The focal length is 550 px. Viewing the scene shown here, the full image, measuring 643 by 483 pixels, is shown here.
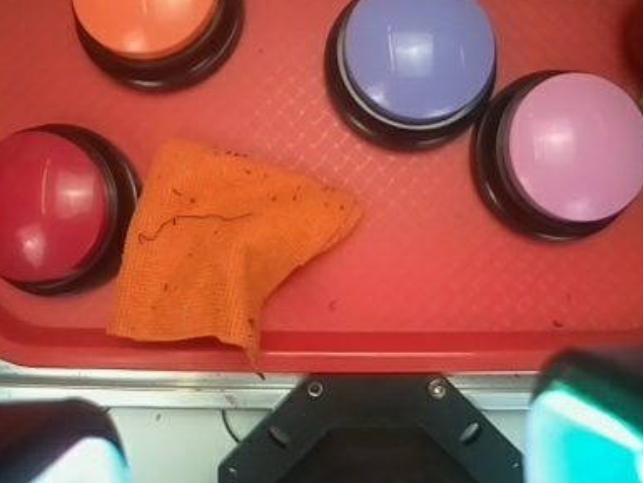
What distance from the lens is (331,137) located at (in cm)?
29.0

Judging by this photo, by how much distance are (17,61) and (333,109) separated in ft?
0.569

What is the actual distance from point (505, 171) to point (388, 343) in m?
0.102

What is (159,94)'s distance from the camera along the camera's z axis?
0.290m

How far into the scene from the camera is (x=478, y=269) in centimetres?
28.8

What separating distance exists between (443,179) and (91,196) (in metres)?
0.175

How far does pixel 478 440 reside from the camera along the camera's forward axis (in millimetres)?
271

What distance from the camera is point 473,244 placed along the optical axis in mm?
289

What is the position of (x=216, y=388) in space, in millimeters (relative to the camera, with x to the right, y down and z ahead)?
(-54, 75, 283)

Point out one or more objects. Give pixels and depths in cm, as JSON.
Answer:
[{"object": "red tray", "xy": [526, 288], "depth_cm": 28.8}, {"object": "red button", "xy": [42, 206], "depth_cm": 24.8}, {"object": "orange rag", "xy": [221, 241], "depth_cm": 26.2}, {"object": "blue button", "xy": [415, 52], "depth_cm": 25.8}, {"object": "pink button", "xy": [572, 149], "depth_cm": 25.7}]

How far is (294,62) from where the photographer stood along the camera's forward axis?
292 millimetres

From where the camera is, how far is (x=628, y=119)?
0.847ft

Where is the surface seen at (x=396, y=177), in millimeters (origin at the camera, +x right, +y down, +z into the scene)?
(39, -33, 289)

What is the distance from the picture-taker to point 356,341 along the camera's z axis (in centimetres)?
27.8

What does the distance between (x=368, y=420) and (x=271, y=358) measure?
0.185ft
